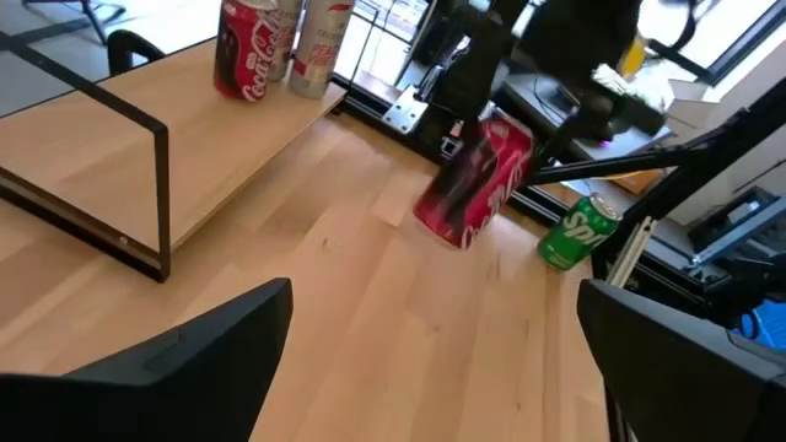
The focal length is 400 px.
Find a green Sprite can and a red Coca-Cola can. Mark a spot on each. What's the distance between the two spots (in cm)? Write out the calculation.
Green Sprite can: at (587, 225), depth ~ 55.6 cm
Red Coca-Cola can: at (247, 38), depth ~ 45.0 cm
Offset in the image plane ~ 48.7 cm
Depth offset = 55.6 - 45.0 = 10.6 cm
Distance = sqrt(offset in the image plane**2 + depth offset**2) = sqrt(48.7**2 + 10.6**2) = 49.8 cm
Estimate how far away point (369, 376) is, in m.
0.39
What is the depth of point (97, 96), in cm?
24.5
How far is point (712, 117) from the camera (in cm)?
292.1
